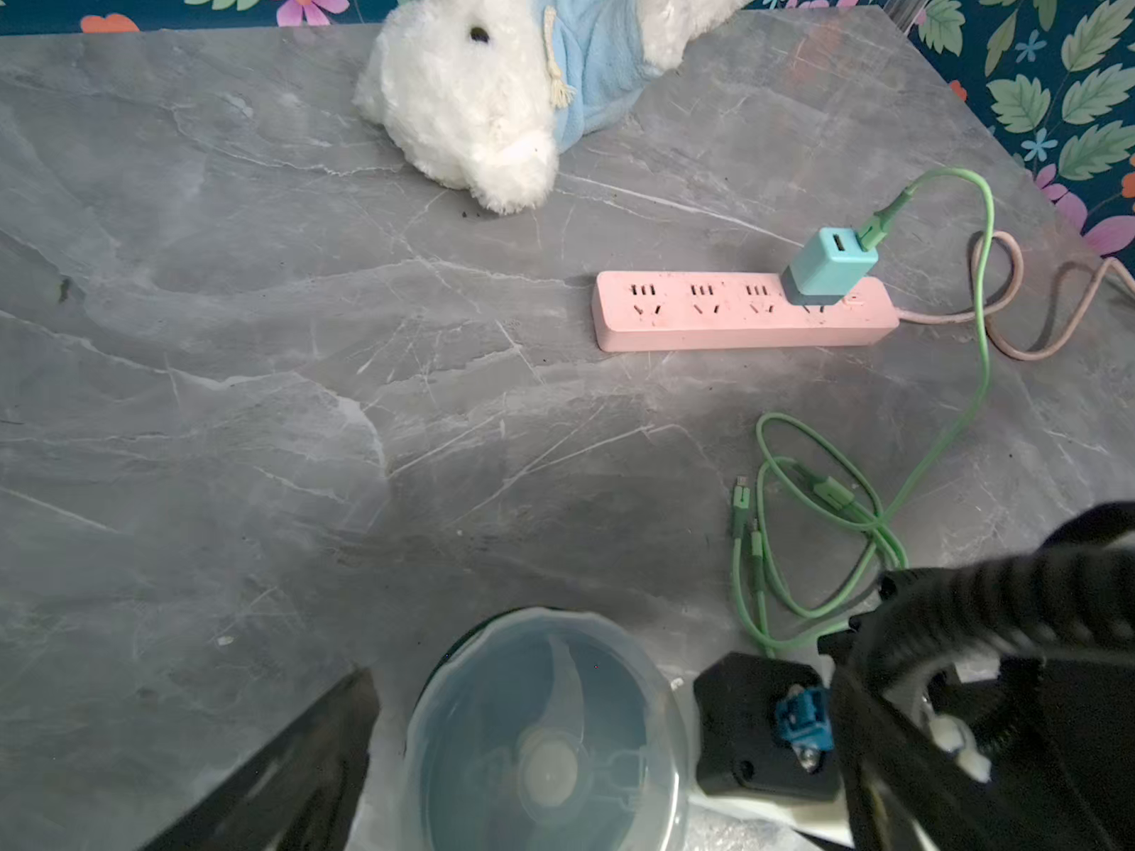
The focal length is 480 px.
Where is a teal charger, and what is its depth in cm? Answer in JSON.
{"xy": [830, 263], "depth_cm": 30.1}
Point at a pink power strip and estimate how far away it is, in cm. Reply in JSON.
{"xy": [659, 311], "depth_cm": 30.8}
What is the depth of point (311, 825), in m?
0.077
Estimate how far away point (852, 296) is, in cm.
35.5
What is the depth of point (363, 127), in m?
0.346
